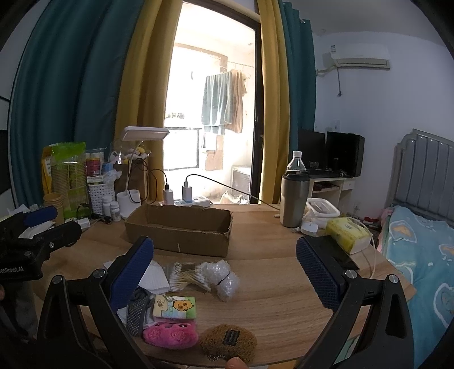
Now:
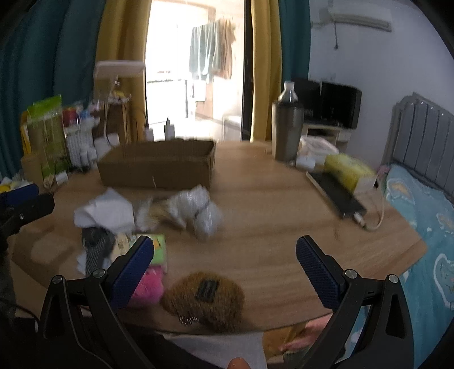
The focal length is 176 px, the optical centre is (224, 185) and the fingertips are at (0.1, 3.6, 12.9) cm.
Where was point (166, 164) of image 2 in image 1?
[191, 236]
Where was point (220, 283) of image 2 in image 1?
[241, 332]
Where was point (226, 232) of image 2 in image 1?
[242, 294]
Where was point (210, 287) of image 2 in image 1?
[233, 335]
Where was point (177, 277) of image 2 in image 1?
[205, 327]
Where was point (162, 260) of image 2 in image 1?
[194, 315]
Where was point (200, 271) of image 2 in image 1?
[224, 324]
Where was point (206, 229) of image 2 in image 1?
[227, 292]
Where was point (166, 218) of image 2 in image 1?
[194, 283]
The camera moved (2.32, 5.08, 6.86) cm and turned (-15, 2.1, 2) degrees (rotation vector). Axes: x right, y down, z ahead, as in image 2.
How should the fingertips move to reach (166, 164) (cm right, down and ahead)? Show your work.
Match in image 1: (191, 236)
Lens distortion: too large to triangulate
Depth ≈ 30.3 cm
Right of the camera ≈ -10.5 cm
Down from the camera ≈ -3.8 cm
Offset = (right, down, depth) − fingertips = (-10.5, -3.8, 30.3) − (0.1, 3.6, 12.9) = (-10.6, -7.4, 17.4) cm
Is that point where the fingertips would close? no
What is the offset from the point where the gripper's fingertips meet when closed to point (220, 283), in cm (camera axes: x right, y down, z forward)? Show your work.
Match in image 1: (241, 332)
Lens distortion: too large to triangulate
Depth ≈ 14.3 cm
Right of the camera ≈ -0.3 cm
Down from the camera ≈ 8.9 cm
Offset = (right, down, depth) − fingertips = (-0.3, 8.9, 14.3) − (0.1, 3.6, 12.9) = (-0.4, 5.3, 1.4) cm
Is that point where the fingertips would close? no
